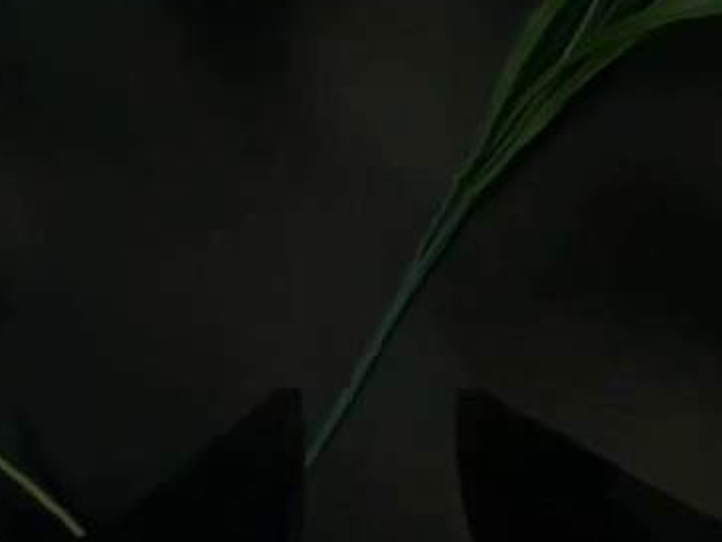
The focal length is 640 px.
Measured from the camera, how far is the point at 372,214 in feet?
0.74

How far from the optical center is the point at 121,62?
0.838 ft

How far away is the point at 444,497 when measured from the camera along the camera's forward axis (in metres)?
0.23

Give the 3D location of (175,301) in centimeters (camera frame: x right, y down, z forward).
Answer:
(-7.7, 1.3, 25.9)

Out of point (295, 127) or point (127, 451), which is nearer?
point (295, 127)

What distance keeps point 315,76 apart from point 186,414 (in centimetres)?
14.5

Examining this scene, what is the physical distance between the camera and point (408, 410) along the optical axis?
9.03 inches

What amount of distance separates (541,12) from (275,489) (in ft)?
0.57

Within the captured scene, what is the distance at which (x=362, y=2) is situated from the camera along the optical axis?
8.61 inches

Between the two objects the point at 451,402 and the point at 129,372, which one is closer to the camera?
the point at 451,402

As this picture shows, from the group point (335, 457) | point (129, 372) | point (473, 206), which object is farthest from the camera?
point (129, 372)

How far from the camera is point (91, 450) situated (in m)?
0.28

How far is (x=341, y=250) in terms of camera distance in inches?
9.11

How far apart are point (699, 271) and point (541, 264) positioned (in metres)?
0.04

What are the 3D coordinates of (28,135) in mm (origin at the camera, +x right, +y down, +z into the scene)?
(-148, -60, 277)

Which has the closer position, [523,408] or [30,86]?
[523,408]

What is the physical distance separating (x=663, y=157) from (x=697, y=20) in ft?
0.12

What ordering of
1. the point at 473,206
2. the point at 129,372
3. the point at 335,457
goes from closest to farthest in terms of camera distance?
the point at 473,206, the point at 335,457, the point at 129,372

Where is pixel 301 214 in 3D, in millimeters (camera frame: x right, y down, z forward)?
(-22, -20, 235)

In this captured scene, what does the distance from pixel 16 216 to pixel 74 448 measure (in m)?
0.11

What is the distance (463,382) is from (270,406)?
139 mm

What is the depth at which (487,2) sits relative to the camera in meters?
0.20

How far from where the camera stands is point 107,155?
0.26 metres
